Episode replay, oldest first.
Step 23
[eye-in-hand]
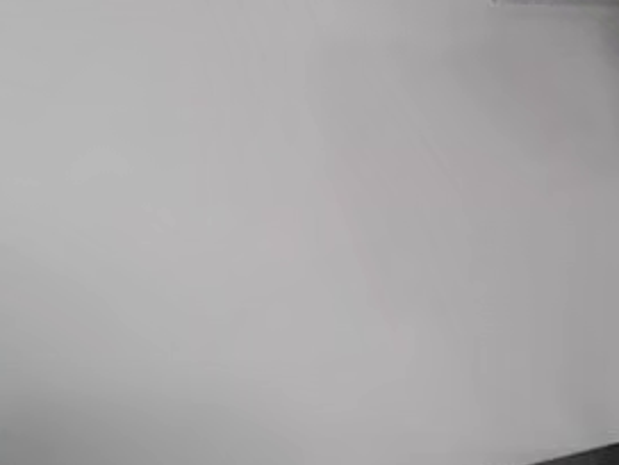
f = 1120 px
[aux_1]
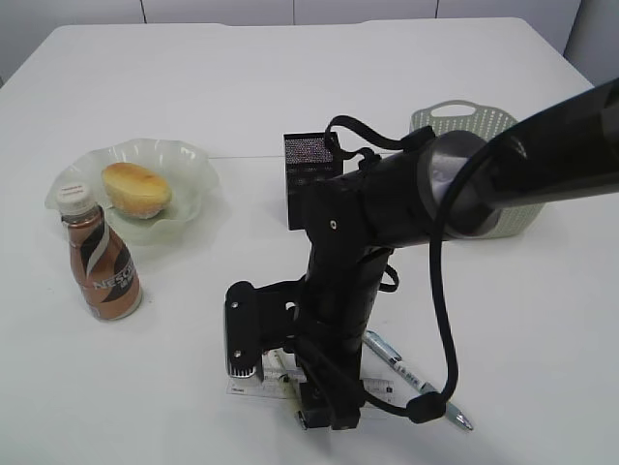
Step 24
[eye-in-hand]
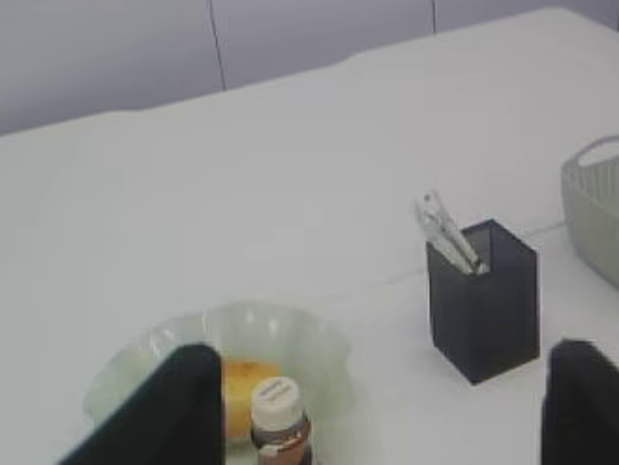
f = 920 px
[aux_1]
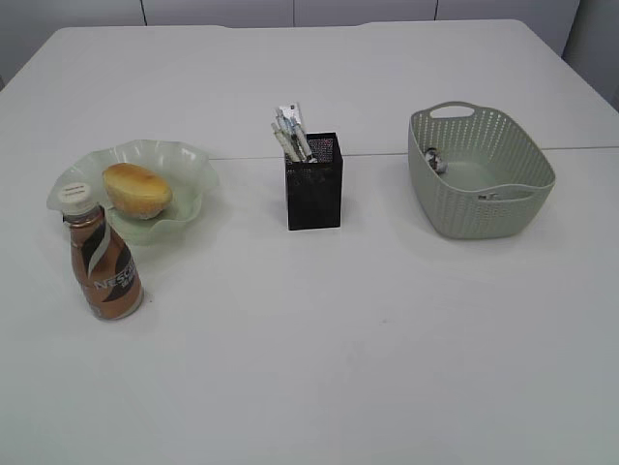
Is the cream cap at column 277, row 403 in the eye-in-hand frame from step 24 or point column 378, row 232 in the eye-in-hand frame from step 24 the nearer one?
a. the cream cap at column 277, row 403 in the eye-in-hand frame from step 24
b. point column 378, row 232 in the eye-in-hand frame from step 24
a.

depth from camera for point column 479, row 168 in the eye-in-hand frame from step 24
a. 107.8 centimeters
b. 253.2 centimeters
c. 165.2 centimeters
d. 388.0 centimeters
a.

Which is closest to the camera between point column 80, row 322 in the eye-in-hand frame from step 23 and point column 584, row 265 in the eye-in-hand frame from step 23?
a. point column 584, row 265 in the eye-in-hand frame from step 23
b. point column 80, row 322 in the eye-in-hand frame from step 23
b.

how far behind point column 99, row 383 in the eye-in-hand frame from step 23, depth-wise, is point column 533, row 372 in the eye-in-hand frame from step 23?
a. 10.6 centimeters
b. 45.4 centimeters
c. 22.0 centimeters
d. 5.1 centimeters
d.

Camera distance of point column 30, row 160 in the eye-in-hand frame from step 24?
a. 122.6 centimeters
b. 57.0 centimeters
a.

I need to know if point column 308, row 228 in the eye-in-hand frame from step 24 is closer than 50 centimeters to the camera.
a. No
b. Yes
a.

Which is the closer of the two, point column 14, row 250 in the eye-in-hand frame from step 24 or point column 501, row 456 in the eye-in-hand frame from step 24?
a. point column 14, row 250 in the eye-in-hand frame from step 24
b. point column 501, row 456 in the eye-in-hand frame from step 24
b.

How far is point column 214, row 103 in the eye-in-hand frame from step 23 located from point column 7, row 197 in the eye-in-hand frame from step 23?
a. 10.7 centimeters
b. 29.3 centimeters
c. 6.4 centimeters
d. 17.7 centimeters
c.

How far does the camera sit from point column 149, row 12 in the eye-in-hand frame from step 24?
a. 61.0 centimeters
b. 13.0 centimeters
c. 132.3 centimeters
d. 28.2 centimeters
c.

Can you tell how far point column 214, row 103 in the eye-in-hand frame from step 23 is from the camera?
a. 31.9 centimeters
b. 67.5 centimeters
a.

